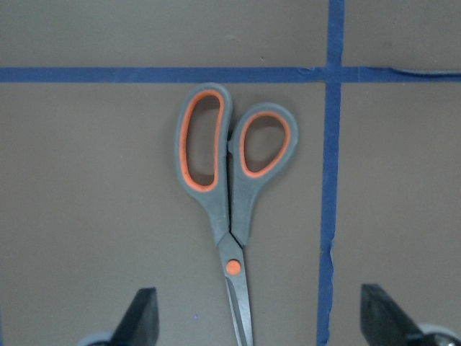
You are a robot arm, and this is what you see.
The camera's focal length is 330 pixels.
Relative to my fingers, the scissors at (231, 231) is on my left.
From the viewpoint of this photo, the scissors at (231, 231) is 0.22m away.
